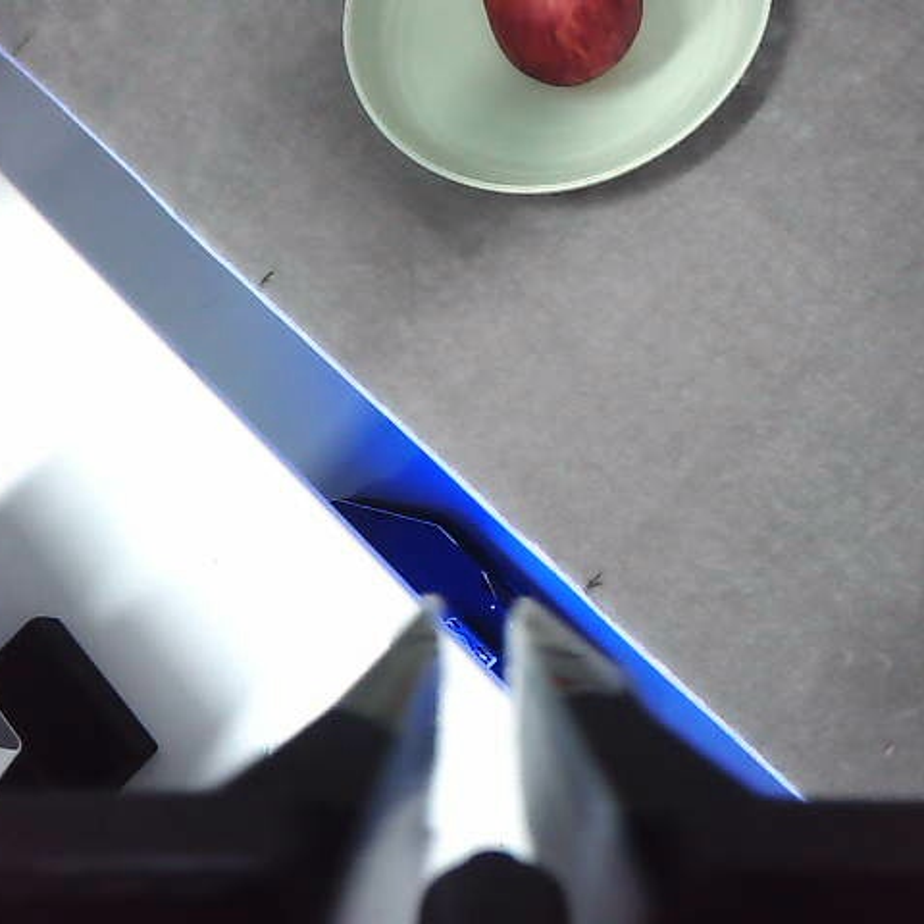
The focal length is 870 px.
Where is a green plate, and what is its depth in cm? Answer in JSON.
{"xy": [432, 76], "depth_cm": 44.0}
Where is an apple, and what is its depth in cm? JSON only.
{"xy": [564, 43], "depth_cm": 37.2}
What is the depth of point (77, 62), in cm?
48.5
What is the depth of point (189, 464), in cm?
41.7
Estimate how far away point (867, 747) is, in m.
0.336
